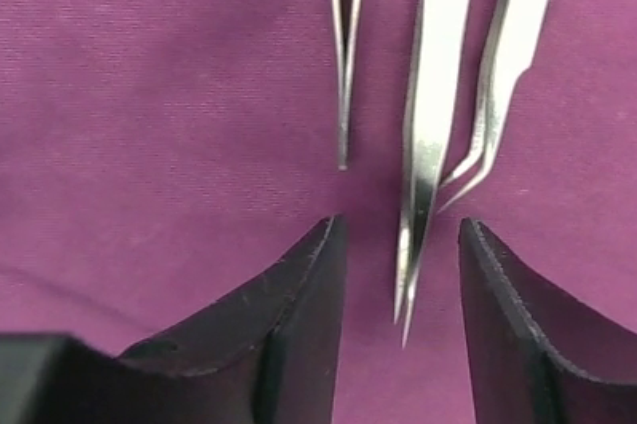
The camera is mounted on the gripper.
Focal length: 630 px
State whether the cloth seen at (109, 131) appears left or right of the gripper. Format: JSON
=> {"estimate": "left"}
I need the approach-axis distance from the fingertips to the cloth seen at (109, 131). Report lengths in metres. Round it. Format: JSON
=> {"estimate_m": 0.01}
